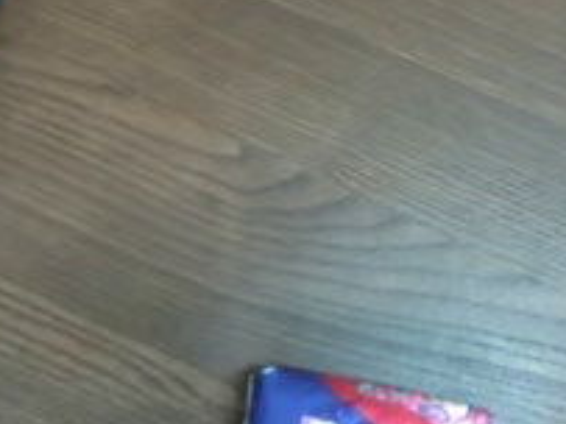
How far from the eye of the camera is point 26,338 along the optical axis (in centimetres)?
50.6

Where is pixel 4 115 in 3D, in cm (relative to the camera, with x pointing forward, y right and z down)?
(52.9, -15.6, -5.5)

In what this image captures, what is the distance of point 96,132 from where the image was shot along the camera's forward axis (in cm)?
52.8

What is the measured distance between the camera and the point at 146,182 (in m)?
0.522

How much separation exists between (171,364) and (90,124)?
143 mm

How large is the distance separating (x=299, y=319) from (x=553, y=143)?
18.3cm

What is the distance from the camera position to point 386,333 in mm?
508

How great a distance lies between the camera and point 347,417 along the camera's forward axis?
442 mm

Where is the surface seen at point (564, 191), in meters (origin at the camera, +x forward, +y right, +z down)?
(0.525, 0.167, -0.012)

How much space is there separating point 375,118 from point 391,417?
0.580ft

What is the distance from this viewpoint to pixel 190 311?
1.671 feet

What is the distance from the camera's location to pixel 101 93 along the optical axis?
532 mm

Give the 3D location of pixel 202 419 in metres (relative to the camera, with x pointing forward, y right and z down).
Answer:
(0.499, -0.041, 0.109)

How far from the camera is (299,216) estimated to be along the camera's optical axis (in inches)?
20.47

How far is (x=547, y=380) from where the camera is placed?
50.4 cm

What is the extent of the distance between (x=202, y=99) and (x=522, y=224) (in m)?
0.200

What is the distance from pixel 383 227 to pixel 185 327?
12.3 centimetres
